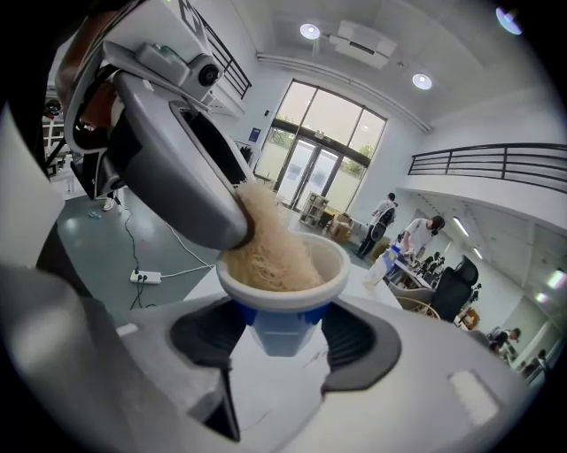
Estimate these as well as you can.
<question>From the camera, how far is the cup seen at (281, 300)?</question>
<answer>About 0.04 meters.</answer>
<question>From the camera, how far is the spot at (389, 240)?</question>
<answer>About 3.75 meters.</answer>
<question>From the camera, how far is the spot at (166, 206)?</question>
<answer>About 0.04 meters.</answer>
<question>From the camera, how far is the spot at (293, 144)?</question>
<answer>About 3.79 meters.</answer>
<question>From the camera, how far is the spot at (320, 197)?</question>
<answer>About 3.65 meters.</answer>
